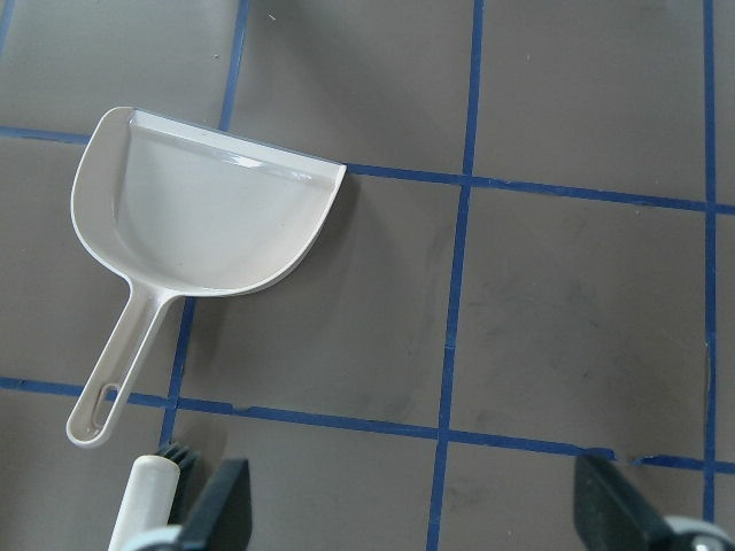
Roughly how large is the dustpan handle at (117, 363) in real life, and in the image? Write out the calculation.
Actual size ≈ 13.3 cm
Edges: (80, 445), (153, 289)
Apparent size = √((153 − 80)² + (445 − 289)²) = 172 px
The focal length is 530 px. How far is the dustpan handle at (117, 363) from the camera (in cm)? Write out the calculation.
Distance = focal length × actual size / apparent size = 530 × 13.3 / 172 = 41.0 cm
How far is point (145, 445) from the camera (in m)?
0.471
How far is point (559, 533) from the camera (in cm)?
45.8
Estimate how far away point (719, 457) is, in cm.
46.7
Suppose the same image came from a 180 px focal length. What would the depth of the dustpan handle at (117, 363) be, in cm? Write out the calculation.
Distance = focal length × actual size / apparent size = 180 × 13.3 / 172 = 13.9 cm
